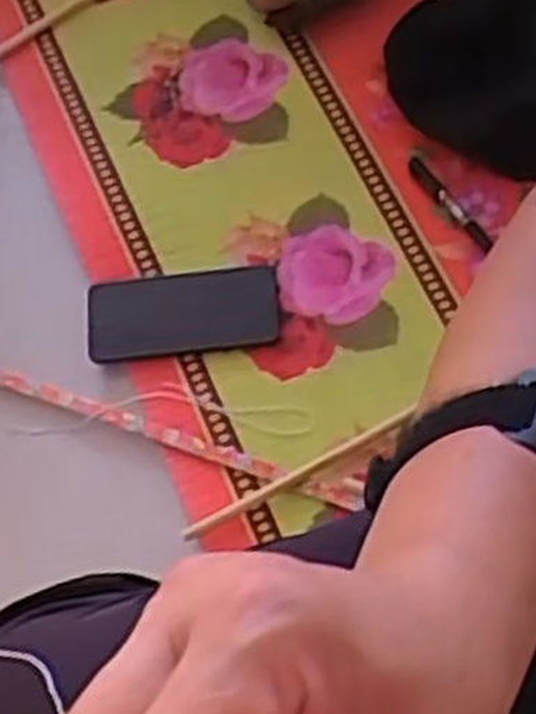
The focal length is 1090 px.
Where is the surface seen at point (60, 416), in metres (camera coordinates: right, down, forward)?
(-0.174, 0.051, 0.944)

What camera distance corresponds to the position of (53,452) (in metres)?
0.94

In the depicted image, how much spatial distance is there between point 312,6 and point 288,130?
0.14m

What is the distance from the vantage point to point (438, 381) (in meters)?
0.37

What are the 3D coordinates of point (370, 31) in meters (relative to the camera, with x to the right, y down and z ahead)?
(0.098, -0.311, 1.046)

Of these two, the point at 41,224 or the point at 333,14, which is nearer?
the point at 333,14

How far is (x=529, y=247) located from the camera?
407 millimetres

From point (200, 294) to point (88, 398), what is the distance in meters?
0.13

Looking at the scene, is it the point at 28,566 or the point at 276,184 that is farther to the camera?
the point at 276,184

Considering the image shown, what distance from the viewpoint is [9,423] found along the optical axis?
94.6 cm

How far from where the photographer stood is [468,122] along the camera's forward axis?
965 millimetres

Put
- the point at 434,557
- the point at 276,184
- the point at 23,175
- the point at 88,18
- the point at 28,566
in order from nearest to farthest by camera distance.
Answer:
1. the point at 434,557
2. the point at 28,566
3. the point at 276,184
4. the point at 88,18
5. the point at 23,175

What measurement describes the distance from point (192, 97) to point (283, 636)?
895 mm

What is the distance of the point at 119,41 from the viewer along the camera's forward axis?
1.09 metres

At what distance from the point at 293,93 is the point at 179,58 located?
11.6 cm

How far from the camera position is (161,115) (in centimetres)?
105.0

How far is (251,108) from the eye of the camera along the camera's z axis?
1.05 m

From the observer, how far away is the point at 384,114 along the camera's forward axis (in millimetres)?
1019

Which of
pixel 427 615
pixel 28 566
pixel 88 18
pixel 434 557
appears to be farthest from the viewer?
pixel 88 18

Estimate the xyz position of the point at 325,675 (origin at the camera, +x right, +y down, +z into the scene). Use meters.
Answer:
(0.011, 0.064, 0.216)

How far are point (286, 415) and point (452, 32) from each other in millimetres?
393

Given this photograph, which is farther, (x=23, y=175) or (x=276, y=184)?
(x=23, y=175)

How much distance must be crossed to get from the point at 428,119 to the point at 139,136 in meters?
0.27
